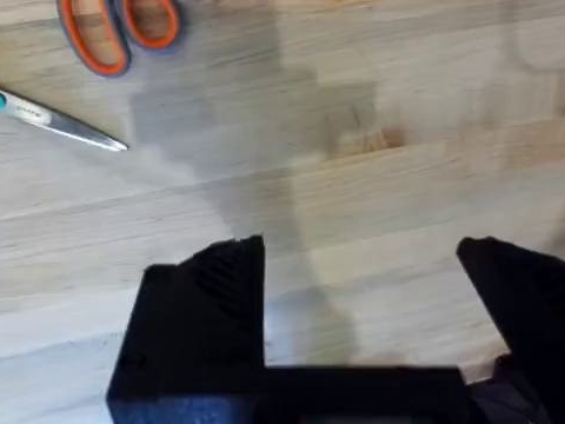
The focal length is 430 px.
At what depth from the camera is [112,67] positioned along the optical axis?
29.4cm

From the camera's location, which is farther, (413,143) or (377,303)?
(377,303)

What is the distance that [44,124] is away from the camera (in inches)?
12.03

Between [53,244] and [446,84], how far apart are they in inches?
14.21

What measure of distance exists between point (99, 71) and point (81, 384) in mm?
317

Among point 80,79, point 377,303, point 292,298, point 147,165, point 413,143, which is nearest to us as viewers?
point 80,79

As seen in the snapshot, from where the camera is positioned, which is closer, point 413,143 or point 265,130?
point 265,130

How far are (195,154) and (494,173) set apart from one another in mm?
291

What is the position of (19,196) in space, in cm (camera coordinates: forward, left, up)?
(33.0, 20.8, 1.3)

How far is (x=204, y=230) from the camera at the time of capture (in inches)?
15.08

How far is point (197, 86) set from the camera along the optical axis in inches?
12.80

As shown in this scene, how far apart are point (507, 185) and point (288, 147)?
0.771 feet

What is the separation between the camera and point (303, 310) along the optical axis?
0.455m

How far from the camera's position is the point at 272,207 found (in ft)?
1.276

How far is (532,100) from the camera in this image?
40.1 centimetres

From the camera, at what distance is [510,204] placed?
0.453 metres

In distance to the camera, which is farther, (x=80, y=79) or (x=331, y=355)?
(x=331, y=355)

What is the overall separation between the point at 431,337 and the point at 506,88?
0.959 ft

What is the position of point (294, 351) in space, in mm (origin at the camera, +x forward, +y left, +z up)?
(480, -14, -156)

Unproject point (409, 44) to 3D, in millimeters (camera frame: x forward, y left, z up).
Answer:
(350, -101, 134)

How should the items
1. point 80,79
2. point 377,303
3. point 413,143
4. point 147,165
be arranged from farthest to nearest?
1. point 377,303
2. point 413,143
3. point 147,165
4. point 80,79

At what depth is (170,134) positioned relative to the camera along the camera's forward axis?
337 mm

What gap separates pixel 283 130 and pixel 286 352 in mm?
255
